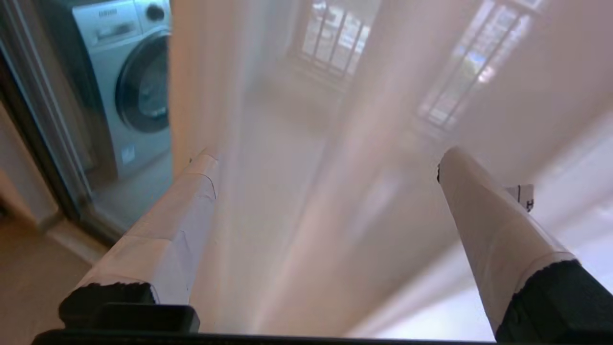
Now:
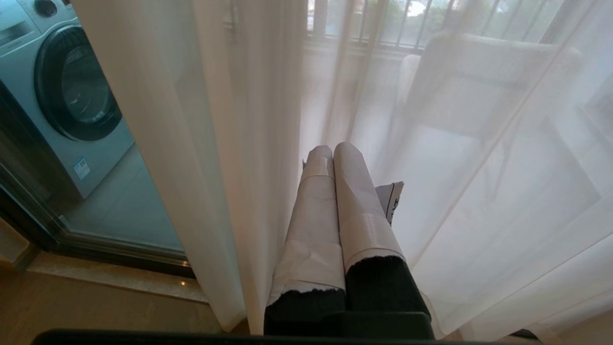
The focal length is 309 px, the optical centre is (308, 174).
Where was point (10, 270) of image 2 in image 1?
[32, 226]
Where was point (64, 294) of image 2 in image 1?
[68, 270]
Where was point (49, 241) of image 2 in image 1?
[74, 213]
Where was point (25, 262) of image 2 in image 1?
[47, 224]
